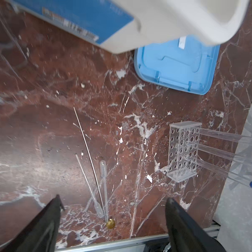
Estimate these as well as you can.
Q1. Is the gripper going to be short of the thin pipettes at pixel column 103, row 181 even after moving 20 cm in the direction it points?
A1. Nope.

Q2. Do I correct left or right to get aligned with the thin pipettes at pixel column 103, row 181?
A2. Easy: left.

